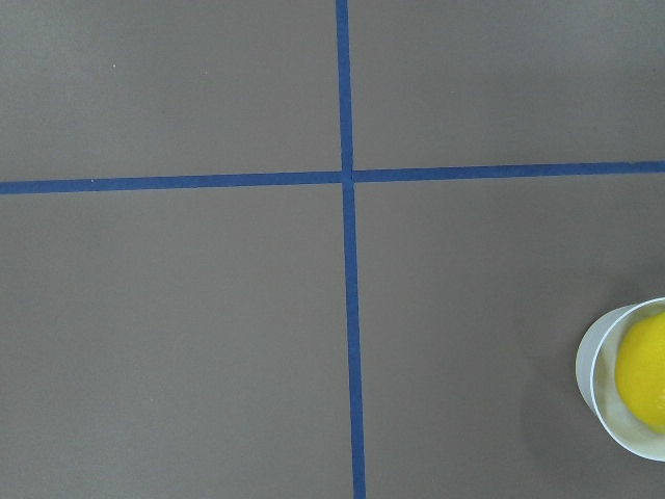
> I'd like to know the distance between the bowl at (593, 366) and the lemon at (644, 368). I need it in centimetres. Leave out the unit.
3.9
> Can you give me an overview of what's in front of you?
I'm looking down at a plain grey surface divided by two blue lines that cross. At the right edge, partly out of view, there is a white cup-like container with something yellow in it. The rest of the surface is empty.
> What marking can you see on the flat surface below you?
Two straight blue lines cross each other on the grey surface.
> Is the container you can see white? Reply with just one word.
Yes
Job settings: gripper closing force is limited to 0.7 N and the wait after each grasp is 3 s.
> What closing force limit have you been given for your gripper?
My gripper's closing force is limited to 0.7 N.
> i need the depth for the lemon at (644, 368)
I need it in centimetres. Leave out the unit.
34.9
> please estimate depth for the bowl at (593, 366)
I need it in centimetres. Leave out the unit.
34.6
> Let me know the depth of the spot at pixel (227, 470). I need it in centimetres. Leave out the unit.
38.7
